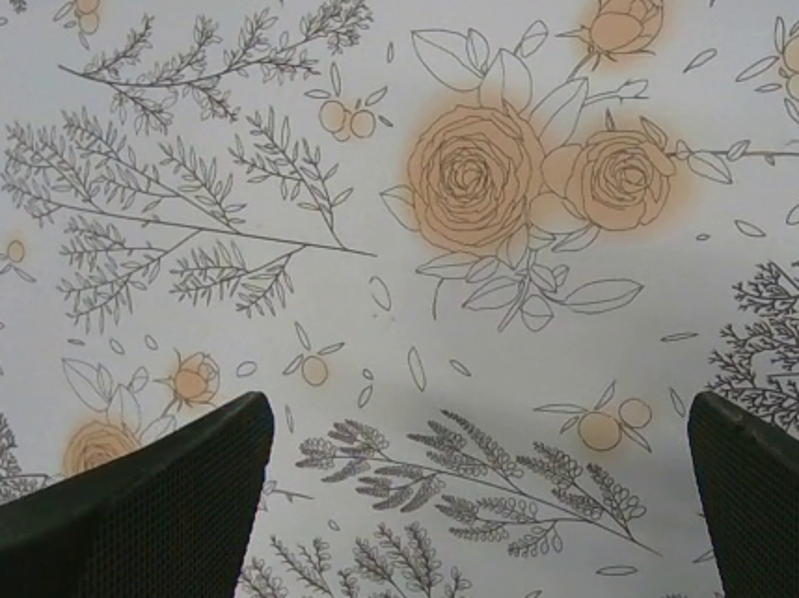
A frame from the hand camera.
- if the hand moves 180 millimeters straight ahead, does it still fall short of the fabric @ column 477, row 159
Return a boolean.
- False
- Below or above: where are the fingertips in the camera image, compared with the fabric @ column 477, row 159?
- Below
